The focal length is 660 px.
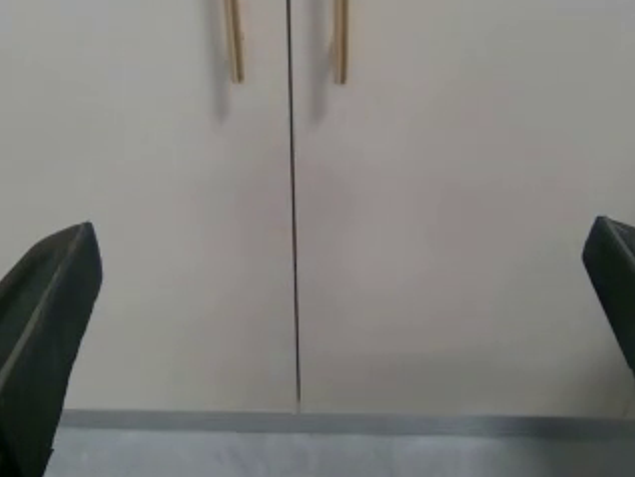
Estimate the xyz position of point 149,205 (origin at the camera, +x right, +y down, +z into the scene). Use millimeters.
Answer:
(-144, -28, 560)

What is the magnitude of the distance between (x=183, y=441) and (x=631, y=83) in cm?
65.8

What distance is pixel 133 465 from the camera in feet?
2.679

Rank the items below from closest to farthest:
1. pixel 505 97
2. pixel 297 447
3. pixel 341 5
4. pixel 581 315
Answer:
pixel 341 5 < pixel 505 97 < pixel 581 315 < pixel 297 447

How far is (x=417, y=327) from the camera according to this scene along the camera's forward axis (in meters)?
0.653

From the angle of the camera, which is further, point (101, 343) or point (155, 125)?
point (101, 343)

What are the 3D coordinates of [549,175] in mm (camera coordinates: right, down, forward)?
(187, -50, 539)

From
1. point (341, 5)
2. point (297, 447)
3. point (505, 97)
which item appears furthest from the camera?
point (297, 447)

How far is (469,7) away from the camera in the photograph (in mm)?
456

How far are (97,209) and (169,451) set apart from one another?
15.89 inches

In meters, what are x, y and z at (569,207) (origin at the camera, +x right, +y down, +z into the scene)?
(0.211, -0.025, 0.559)

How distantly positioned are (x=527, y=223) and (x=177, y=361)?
0.375m

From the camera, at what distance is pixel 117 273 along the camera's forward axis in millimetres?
609

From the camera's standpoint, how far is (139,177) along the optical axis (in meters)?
0.542

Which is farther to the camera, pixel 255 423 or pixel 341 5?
pixel 255 423

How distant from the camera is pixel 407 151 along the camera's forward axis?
527 mm

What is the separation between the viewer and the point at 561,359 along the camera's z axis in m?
0.675

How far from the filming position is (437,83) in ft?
1.608

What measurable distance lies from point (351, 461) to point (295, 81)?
0.520m

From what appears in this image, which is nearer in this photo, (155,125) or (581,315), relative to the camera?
(155,125)

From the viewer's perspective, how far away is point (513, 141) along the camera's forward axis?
0.520 metres

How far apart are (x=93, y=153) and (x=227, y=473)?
18.25 inches

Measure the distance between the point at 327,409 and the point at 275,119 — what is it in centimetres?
36.7
